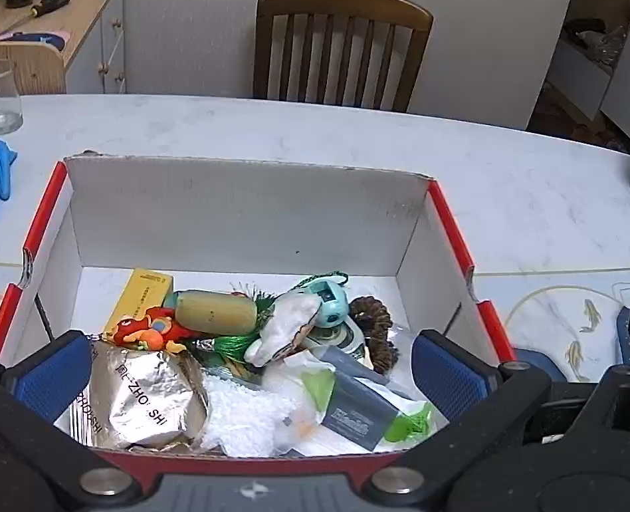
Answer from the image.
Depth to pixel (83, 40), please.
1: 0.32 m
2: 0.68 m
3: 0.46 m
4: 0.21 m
2
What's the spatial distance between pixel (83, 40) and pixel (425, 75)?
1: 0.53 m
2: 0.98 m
2
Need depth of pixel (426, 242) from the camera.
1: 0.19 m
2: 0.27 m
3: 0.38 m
3
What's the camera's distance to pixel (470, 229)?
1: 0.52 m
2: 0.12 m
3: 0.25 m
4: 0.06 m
1
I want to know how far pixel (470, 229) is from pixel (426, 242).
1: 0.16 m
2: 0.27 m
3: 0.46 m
1
